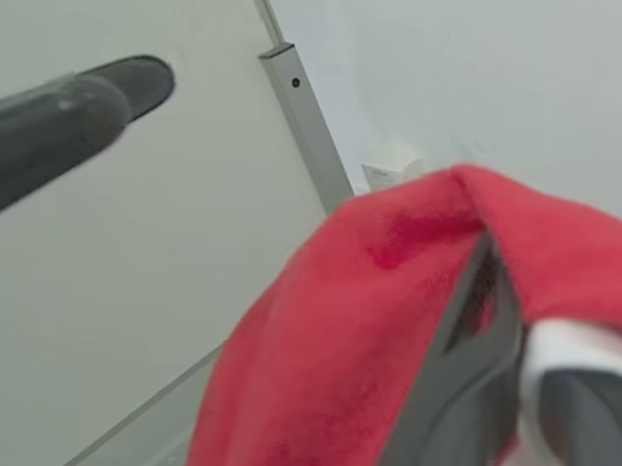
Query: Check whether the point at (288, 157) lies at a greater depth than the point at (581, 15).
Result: Yes.
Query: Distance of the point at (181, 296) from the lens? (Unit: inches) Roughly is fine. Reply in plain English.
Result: It's roughly 35 inches from the lens.
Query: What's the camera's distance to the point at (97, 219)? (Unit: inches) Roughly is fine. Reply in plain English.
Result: Looks like 32 inches.
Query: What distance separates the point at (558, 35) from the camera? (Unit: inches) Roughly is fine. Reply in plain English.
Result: Roughly 29 inches.
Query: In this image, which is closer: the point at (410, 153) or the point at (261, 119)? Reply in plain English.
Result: Closer: the point at (261, 119)
